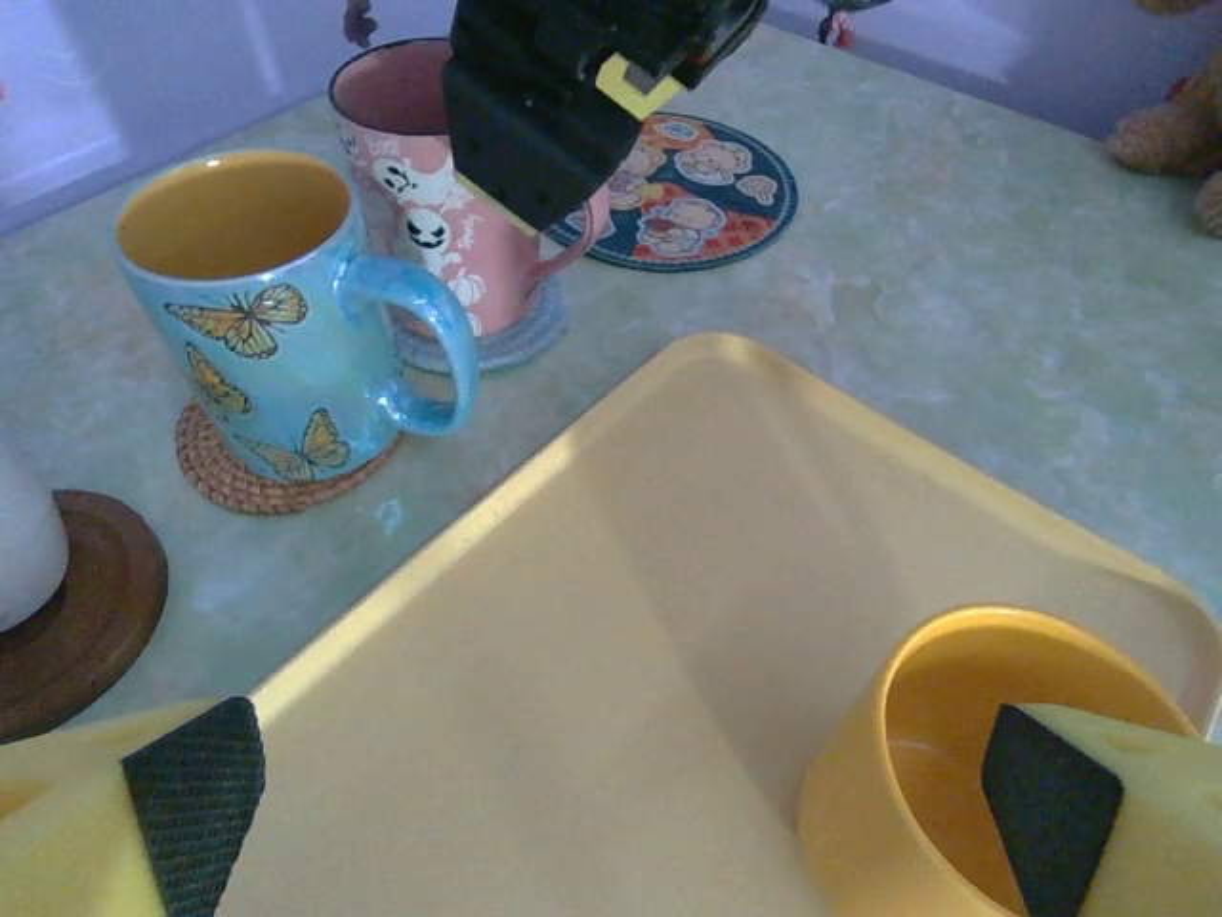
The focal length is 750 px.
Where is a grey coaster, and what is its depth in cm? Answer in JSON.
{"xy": [516, 344], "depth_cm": 39.3}
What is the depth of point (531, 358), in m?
0.393
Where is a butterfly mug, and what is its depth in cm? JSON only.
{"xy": [287, 316], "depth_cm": 26.1}
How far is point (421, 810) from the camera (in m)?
0.256
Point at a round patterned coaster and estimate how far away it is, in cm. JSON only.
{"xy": [701, 195], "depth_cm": 48.8}
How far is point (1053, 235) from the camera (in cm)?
47.5
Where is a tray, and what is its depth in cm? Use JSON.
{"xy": [569, 717], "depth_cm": 27.8}
